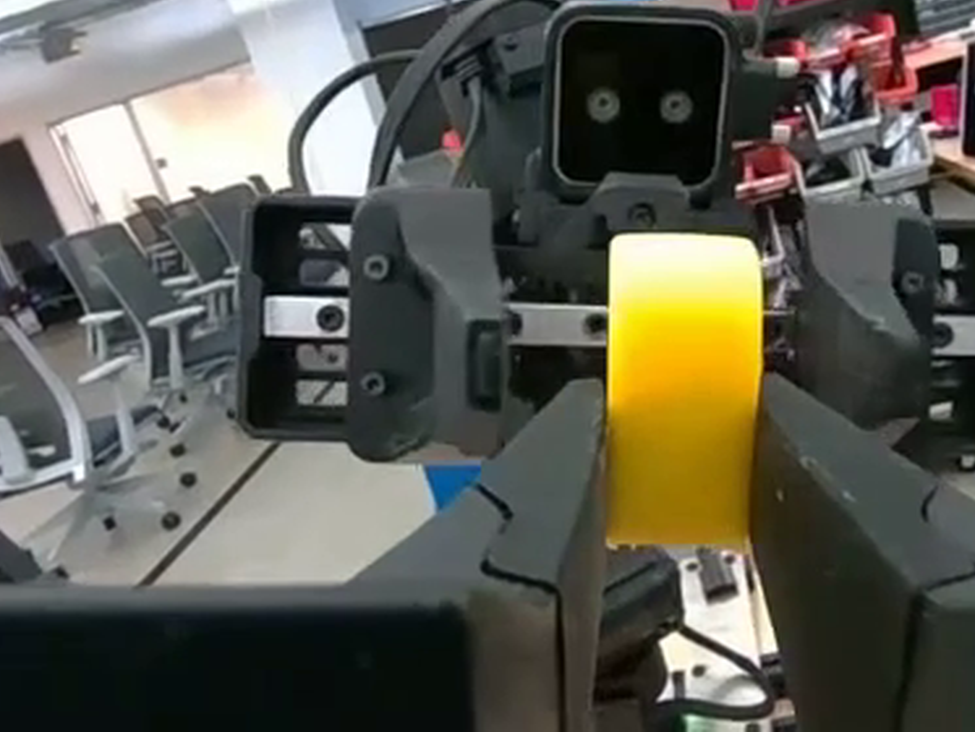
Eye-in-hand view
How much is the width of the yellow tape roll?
1.7 cm.
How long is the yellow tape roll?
3.5 cm.
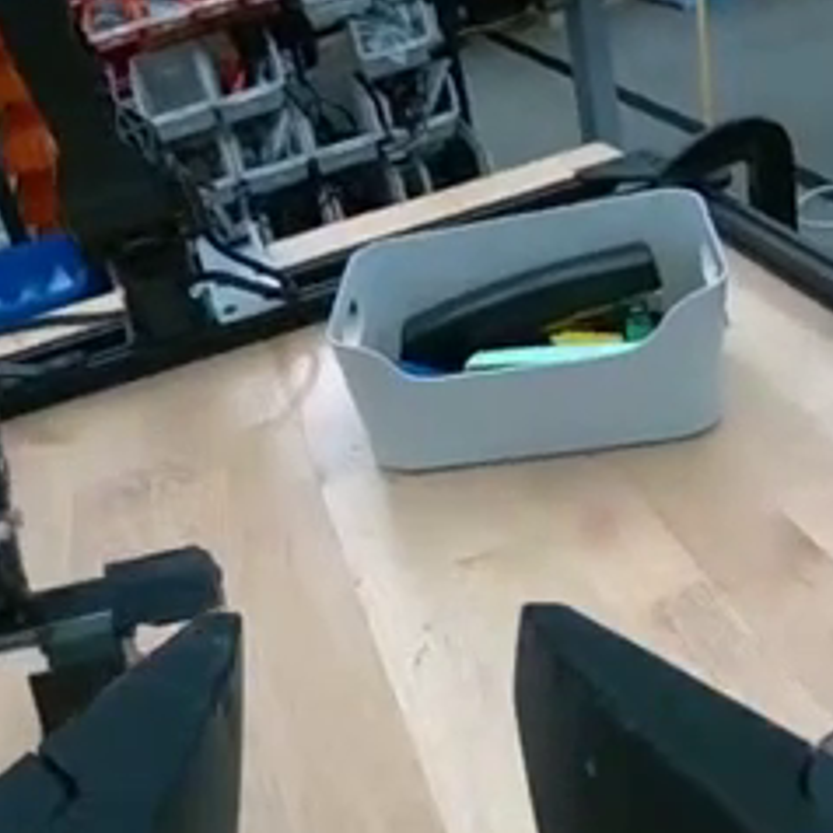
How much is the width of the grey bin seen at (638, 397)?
18.3 cm.
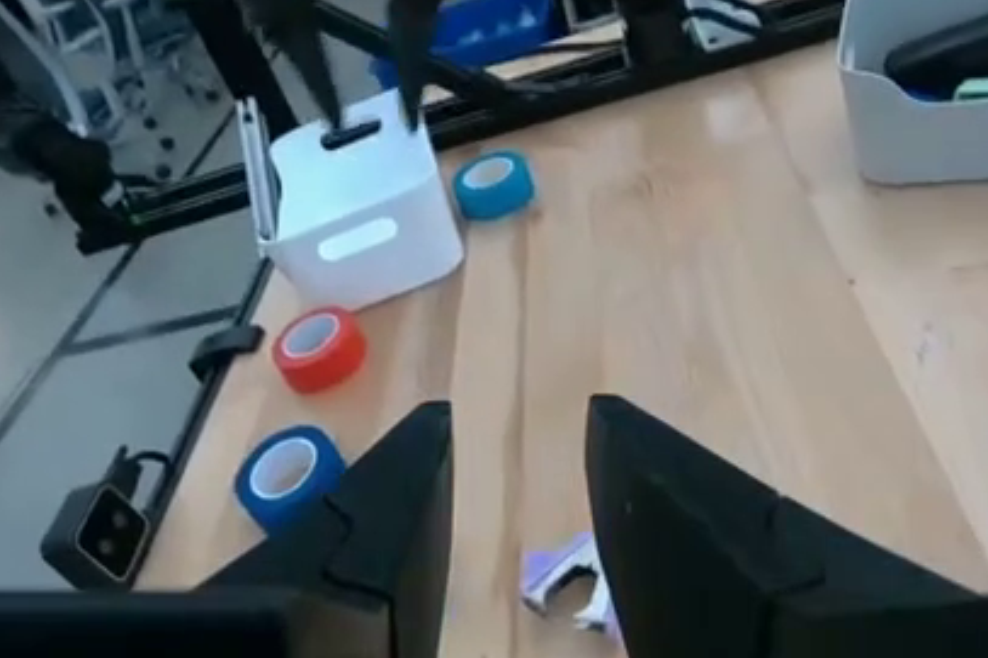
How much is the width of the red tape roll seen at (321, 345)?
5.8 cm.
